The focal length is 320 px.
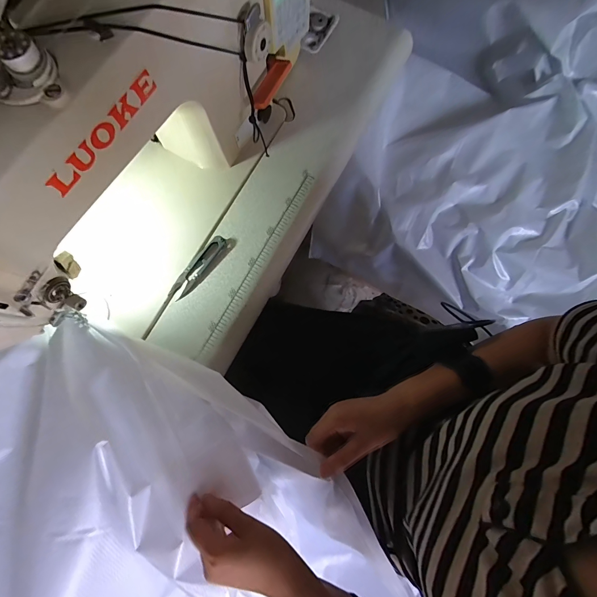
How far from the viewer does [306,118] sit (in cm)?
47.7

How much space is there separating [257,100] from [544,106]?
0.692 meters

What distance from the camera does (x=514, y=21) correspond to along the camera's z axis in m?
0.634

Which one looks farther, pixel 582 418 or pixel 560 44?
pixel 560 44

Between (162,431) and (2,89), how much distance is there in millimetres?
330

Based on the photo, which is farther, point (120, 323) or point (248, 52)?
point (120, 323)

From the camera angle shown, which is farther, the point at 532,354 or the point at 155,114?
the point at 532,354

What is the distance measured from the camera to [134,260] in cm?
46.6

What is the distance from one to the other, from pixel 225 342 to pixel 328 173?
29.0cm

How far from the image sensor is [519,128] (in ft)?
2.398

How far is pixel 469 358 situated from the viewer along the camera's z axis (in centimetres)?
39.6

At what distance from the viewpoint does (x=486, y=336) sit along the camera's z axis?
746mm

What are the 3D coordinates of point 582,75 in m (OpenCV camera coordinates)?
(0.620, -0.486, 0.690)

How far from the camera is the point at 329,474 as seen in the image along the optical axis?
0.358 m

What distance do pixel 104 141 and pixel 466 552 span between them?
17.35 inches

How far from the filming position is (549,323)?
403 millimetres

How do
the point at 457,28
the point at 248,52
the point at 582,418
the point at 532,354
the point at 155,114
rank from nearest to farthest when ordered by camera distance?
the point at 582,418 < the point at 155,114 < the point at 248,52 < the point at 532,354 < the point at 457,28

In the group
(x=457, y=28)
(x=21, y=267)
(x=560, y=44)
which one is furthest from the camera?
(x=457, y=28)

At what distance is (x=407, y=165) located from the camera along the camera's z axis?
66.5 centimetres

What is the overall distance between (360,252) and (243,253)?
39.6 cm

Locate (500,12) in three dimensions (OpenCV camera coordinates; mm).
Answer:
(405, -573, 634)

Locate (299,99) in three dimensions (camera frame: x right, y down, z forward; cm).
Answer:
(0.1, -30.5, 48.5)

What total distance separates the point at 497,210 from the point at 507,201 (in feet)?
0.081
